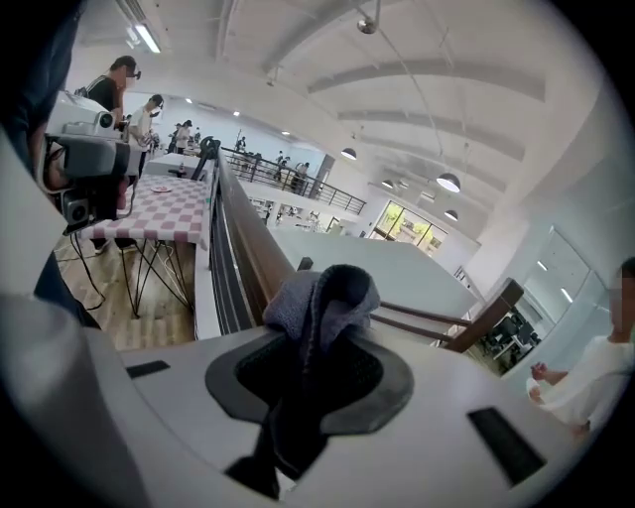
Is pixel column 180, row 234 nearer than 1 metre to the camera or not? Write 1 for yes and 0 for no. 1
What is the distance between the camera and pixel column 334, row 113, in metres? 3.837
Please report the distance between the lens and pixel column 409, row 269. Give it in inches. 52.4
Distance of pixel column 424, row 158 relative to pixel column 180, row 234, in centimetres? 531.6
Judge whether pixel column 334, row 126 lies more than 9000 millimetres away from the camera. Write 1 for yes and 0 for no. 0
